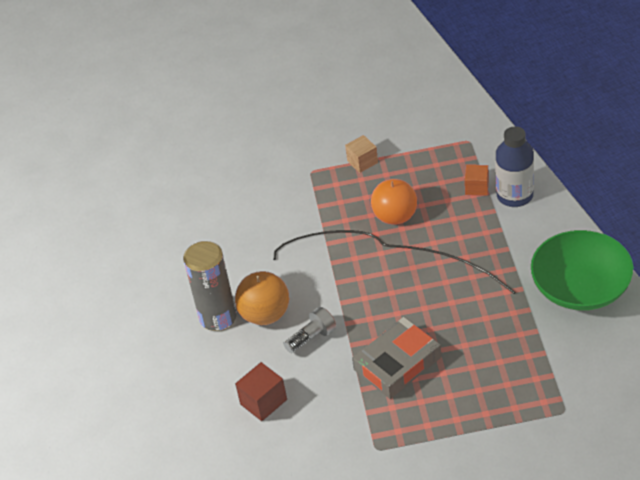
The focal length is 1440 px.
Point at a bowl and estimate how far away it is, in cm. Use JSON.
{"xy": [581, 269], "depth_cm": 198.6}
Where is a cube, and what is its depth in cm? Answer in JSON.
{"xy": [476, 180], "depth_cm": 208.3}
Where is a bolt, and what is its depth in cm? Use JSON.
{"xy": [311, 329], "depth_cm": 193.5}
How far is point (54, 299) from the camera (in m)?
2.06
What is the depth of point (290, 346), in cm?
192.0
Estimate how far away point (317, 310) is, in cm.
194.3
